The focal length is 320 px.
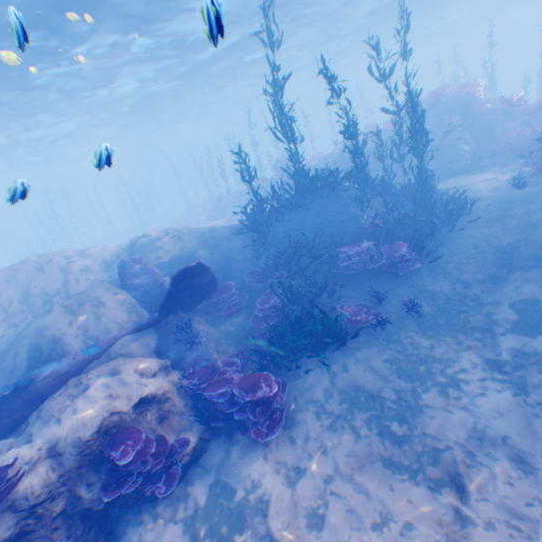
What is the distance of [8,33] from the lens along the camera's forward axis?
15.0 meters

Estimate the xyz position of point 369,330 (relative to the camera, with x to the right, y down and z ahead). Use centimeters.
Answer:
(262, 156, 847)

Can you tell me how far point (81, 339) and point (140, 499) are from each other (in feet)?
13.9

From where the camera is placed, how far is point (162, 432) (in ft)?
22.3

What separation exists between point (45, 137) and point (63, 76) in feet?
55.1

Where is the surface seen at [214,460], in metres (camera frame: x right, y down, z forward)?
(-1.20, 4.08, 7.03)

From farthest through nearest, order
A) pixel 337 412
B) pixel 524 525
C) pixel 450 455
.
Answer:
pixel 337 412 > pixel 450 455 > pixel 524 525

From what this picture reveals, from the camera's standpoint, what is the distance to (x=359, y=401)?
714cm

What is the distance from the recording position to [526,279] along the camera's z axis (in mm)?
7456

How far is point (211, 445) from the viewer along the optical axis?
7294mm

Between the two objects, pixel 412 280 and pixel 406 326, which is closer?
pixel 406 326

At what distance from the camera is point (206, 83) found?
33919 mm

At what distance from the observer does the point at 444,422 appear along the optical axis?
20.1ft

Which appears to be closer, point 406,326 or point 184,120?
point 406,326

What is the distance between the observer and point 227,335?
9779 mm

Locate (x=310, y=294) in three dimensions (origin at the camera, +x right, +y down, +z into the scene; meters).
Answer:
(1.20, 0.69, 9.70)

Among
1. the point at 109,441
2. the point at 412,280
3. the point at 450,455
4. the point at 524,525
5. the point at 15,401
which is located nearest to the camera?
the point at 524,525

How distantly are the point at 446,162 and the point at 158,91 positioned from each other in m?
27.5

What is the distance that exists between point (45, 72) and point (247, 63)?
1847 cm

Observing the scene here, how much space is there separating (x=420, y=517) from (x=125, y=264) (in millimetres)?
9872

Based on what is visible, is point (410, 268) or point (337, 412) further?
point (410, 268)

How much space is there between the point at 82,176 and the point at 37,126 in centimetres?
5784

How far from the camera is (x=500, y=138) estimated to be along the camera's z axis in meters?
15.8
